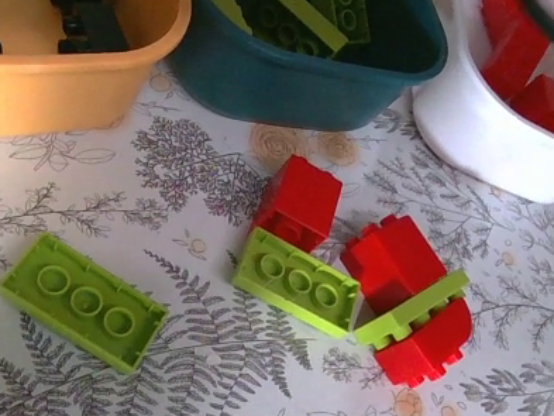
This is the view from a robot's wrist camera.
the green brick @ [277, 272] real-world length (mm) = 64
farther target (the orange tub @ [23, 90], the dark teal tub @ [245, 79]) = dark teal tub
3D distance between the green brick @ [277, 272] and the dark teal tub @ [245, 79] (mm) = 100
